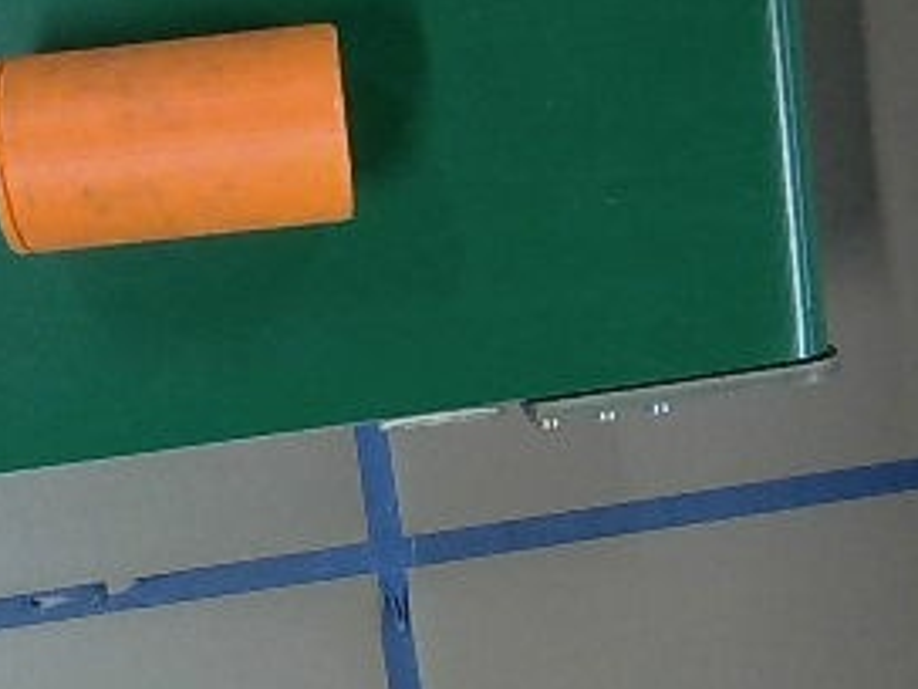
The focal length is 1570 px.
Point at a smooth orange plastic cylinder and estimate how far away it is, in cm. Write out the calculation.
Position in the image: (180, 136)
Edges: (156, 41), (176, 239)
Size in the image = √((176 - 156)² + (239 - 41)²) = 199 px
True size ≈ 4.6 cm
Distance = focal length × true size / size in the image = 1570 × 4.6 / 199 = 36.3 cm
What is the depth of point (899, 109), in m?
0.453
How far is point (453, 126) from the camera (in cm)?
38.4
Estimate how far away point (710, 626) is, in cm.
48.8
